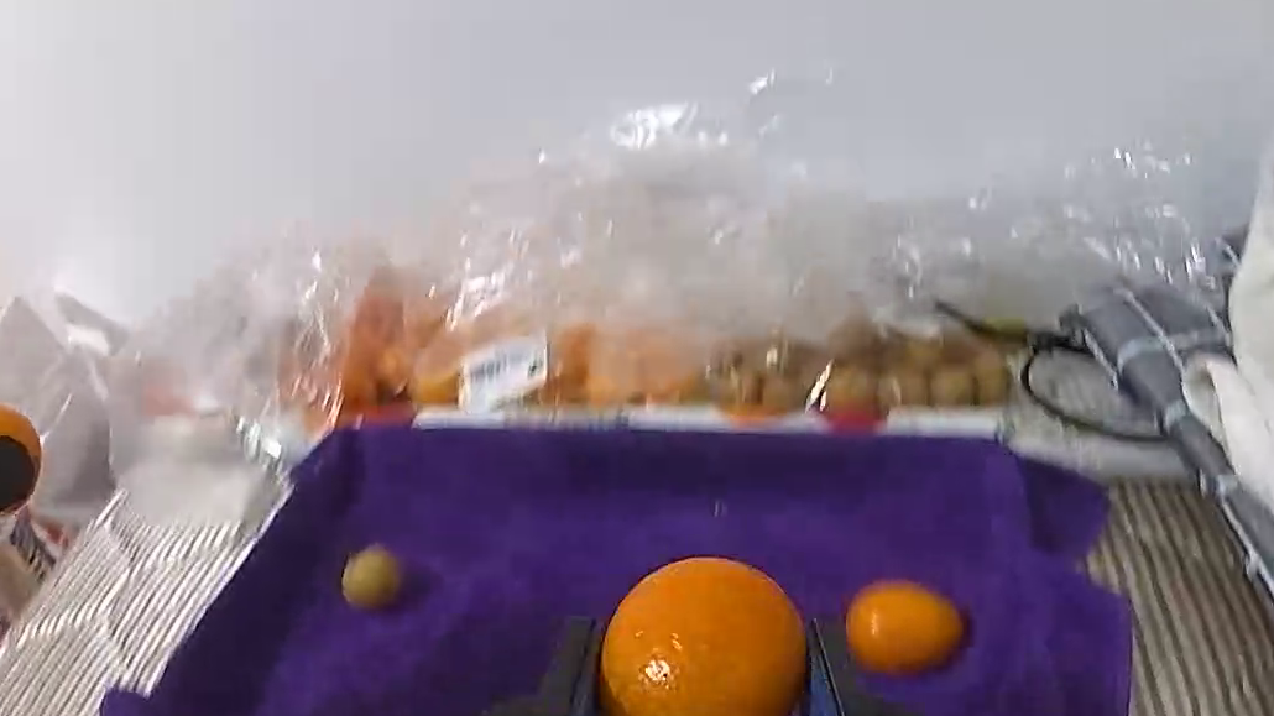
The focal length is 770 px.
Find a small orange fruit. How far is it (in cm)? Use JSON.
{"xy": [906, 626], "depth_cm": 24.9}
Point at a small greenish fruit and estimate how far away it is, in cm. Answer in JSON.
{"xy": [374, 576], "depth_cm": 30.6}
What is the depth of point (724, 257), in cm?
40.1
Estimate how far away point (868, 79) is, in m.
0.399
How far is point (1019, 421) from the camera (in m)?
0.333
